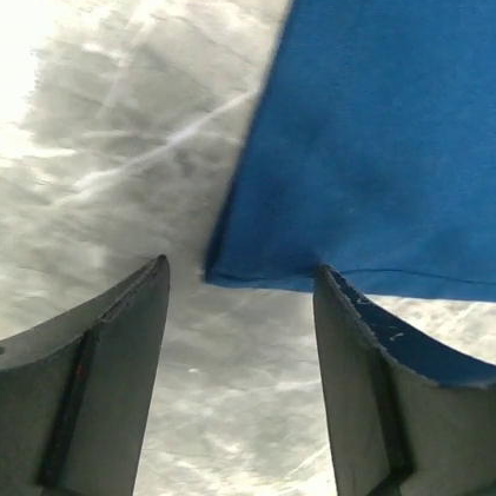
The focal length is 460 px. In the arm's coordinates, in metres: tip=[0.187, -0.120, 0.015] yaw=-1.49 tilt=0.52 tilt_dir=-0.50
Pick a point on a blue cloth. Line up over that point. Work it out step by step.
Blue cloth: pixel (442, 147)
Going straight down, the gripper lands at: (234, 259)
Offset right in the image ≈ 0.073 m
Offset up in the image ≈ 0.034 m
Image right, in the arm's axes = (cos(yaw), sin(yaw)) = (cos(-1.49), sin(-1.49)) = (0.081, -0.997)
Image up, in the arm's axes = (-sin(yaw), cos(yaw)) = (0.997, 0.081)
Move = offset right × image right + offset up × image up = 0.073 × (0.081, -0.997) + 0.034 × (0.997, 0.081) = (0.040, -0.070) m
Target = tip + move = (0.187, -0.120) + (0.040, -0.070) = (0.227, -0.190) m
Distance to move = √(0.040² + (-0.070)²) = 0.081 m
Lined up already (within 0.02 m)? 0.081 ≥ 0.02, so no
